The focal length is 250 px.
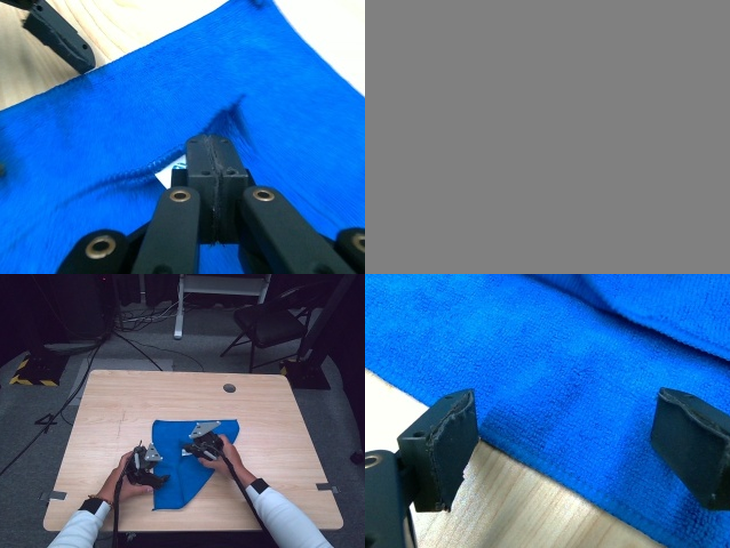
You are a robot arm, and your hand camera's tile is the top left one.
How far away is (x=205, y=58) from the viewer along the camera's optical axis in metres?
0.173

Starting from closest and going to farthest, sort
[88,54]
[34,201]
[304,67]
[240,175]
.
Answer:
[240,175] → [34,201] → [88,54] → [304,67]

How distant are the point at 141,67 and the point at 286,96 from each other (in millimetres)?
98

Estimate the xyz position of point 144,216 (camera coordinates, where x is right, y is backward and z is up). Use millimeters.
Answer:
(-16, -104, -33)

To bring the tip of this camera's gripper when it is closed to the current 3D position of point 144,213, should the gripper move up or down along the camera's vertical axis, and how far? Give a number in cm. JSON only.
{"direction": "down", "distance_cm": 2.6}

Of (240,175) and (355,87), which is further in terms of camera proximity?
(355,87)

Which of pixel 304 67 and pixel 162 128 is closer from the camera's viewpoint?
pixel 162 128

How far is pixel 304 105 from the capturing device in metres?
0.157

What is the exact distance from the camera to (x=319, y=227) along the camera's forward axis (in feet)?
0.401

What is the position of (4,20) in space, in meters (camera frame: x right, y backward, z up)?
(-0.132, -0.186, 0.087)

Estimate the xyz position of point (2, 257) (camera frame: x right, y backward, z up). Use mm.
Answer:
(-82, -114, -55)

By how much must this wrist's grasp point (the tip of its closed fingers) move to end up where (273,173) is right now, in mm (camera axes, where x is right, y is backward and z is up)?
(39, -23, -14)

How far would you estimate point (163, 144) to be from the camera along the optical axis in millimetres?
142

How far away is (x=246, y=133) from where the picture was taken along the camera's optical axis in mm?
147

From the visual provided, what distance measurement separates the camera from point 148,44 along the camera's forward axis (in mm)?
179

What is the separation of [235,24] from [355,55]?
92mm

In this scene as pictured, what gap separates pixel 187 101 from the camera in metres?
0.157

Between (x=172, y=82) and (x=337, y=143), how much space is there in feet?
0.352

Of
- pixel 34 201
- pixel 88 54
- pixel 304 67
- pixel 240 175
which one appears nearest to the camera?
pixel 240 175

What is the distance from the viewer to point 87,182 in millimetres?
130

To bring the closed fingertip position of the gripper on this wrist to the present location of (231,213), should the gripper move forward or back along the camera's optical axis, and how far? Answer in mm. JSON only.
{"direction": "back", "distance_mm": 35}

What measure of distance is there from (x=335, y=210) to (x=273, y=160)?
40 mm

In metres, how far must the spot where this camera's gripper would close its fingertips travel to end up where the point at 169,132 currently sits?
0.040

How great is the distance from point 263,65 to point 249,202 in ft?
0.431

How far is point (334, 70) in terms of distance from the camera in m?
0.173

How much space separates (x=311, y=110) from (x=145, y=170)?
0.362 feet

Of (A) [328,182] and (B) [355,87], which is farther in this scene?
(B) [355,87]
